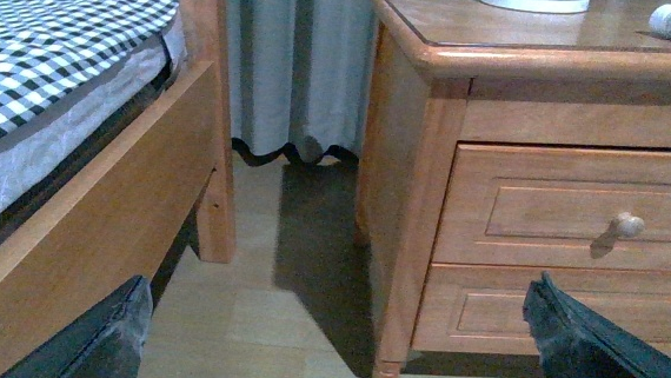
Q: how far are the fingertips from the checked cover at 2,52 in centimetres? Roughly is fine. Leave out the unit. 36
